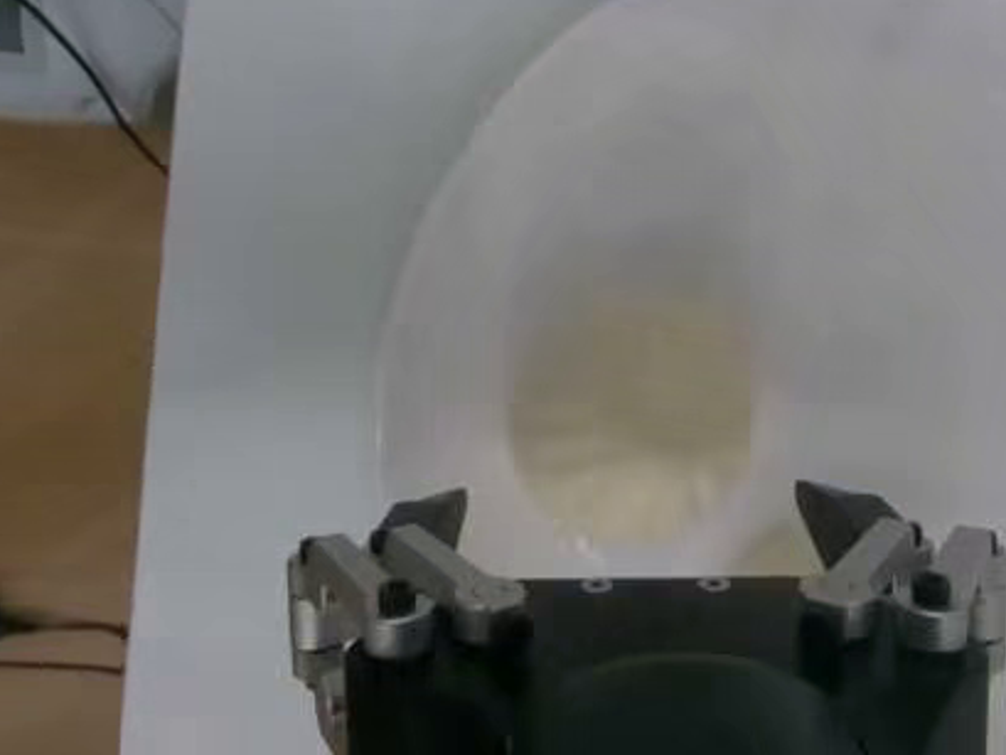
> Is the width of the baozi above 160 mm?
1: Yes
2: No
2
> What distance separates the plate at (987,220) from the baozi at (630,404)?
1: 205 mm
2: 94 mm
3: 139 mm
3
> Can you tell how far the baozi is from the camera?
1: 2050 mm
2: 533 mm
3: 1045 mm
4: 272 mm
4
